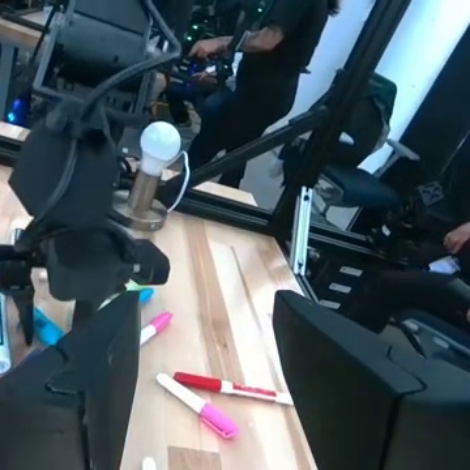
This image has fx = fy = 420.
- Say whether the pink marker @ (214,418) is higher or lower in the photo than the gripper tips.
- lower
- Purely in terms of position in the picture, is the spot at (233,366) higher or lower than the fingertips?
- lower
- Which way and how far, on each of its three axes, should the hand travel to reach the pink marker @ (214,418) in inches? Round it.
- right by 1 in; down by 9 in; forward by 8 in
